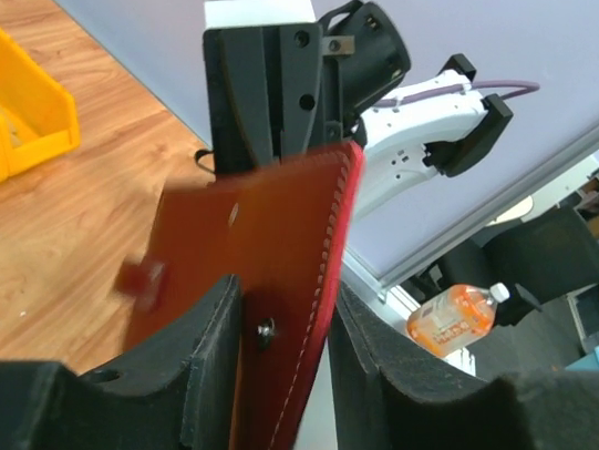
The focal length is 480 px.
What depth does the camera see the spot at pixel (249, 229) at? 155 millimetres
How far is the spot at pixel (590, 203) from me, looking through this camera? 5672 millimetres
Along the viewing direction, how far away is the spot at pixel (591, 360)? 3770 millimetres
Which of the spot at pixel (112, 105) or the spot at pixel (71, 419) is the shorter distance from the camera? The spot at pixel (71, 419)
